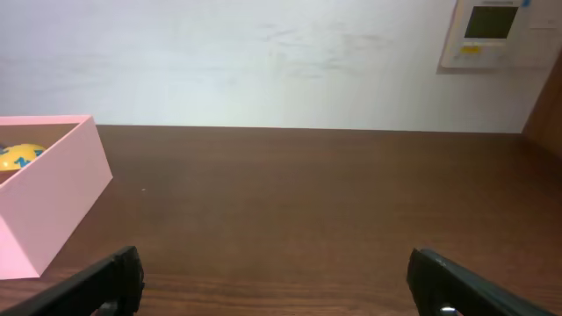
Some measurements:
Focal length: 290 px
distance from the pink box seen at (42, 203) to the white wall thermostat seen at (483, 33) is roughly 728 millimeters
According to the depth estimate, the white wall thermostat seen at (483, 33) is 530 millimeters from the camera.
